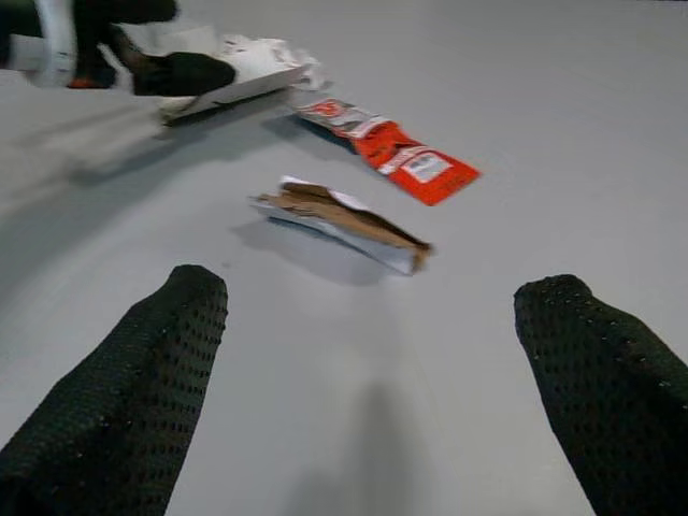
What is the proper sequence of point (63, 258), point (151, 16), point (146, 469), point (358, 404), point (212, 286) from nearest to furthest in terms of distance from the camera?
point (146, 469) < point (212, 286) < point (358, 404) < point (63, 258) < point (151, 16)

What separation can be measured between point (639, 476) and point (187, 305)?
0.075 metres

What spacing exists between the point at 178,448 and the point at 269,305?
0.431 ft

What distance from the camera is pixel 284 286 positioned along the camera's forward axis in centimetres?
21.5

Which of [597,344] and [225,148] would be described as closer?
[597,344]

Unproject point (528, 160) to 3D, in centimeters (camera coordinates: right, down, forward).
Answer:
(12.8, -6.5, 29.4)

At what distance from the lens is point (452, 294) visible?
20.9 cm

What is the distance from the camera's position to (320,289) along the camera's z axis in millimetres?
213

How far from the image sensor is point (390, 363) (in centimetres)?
18.1

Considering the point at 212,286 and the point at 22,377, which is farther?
the point at 22,377

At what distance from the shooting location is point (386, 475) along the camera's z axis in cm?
14.9

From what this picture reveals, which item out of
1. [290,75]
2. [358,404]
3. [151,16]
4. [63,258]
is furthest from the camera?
[290,75]

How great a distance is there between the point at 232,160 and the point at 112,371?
258 millimetres

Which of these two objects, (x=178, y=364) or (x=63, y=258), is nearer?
(x=178, y=364)

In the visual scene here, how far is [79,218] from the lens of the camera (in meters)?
0.257

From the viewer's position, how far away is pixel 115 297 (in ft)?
0.692

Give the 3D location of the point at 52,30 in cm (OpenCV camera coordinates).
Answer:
(-14.8, -11.7, 22.7)

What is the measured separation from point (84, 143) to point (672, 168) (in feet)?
1.345

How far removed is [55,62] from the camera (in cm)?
23.3

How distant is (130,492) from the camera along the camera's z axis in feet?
0.201

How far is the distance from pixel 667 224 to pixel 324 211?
0.192 m

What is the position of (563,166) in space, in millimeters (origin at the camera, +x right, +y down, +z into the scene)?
(150, -60, 289)
